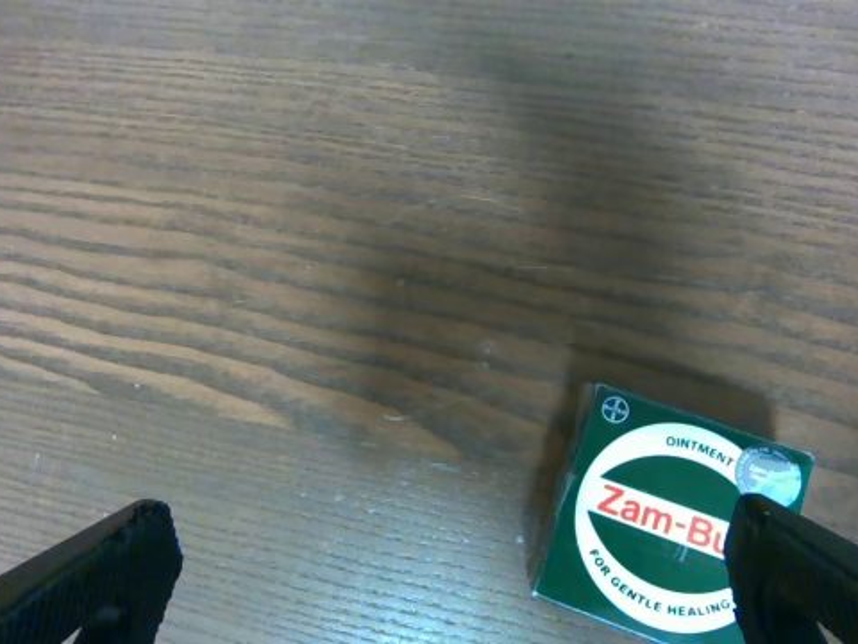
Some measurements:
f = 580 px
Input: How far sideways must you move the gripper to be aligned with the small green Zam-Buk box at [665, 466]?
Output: Right: 2.6 inches
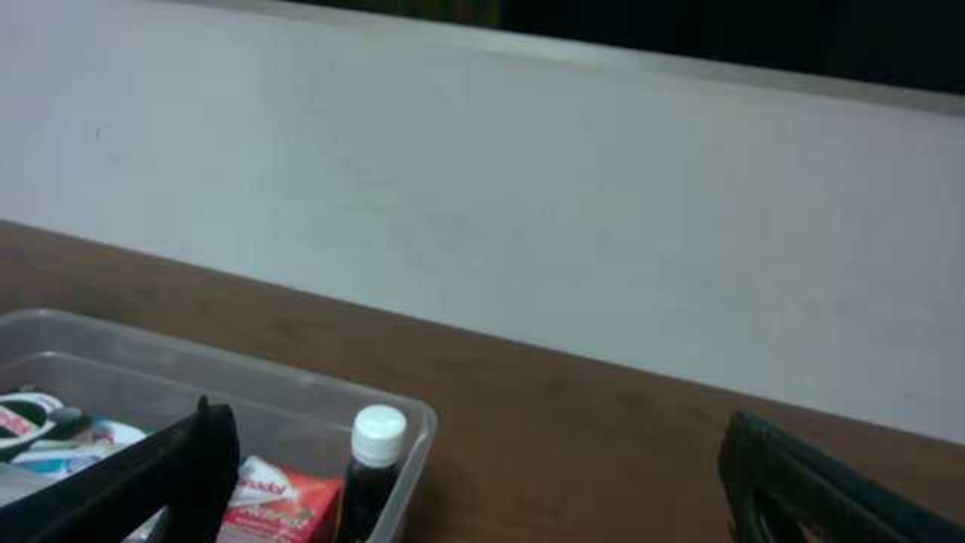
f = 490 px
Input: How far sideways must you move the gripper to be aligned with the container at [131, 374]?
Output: Left: 10.2 inches
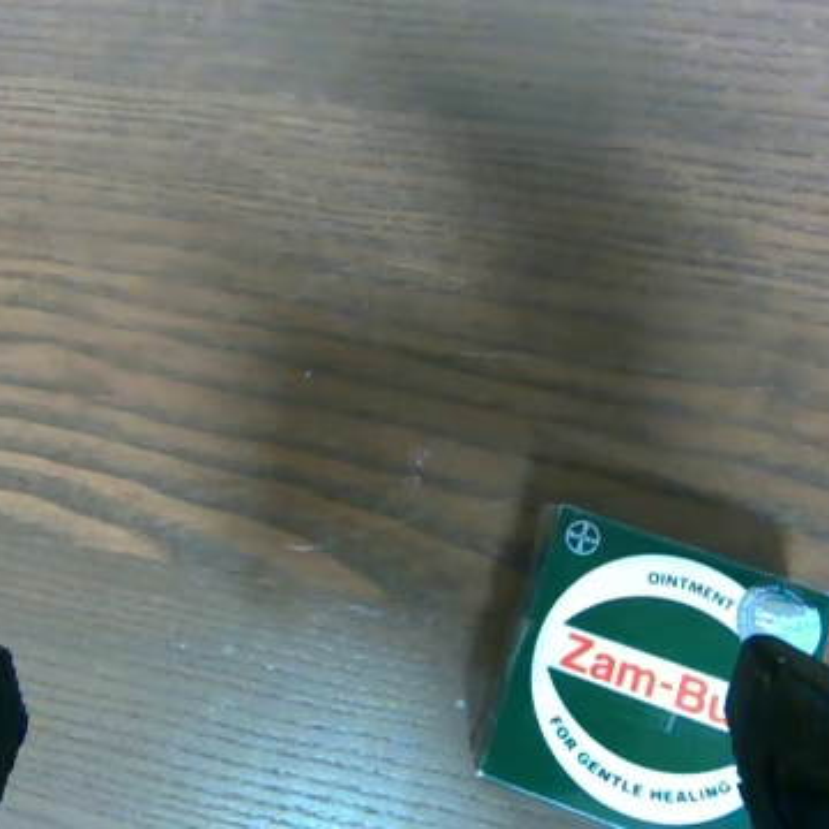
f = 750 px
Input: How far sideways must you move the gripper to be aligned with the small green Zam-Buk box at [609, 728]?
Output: Right: 2.2 inches
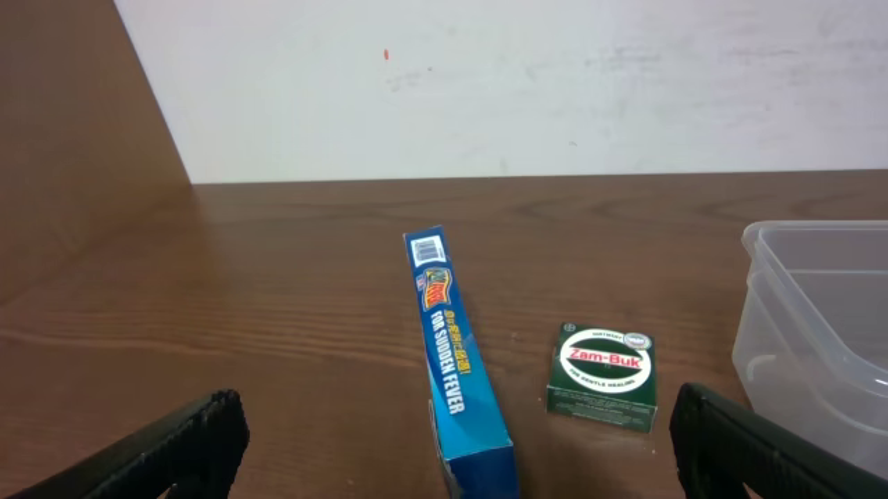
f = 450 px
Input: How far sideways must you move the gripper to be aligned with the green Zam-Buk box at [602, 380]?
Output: Right: 3.7 inches
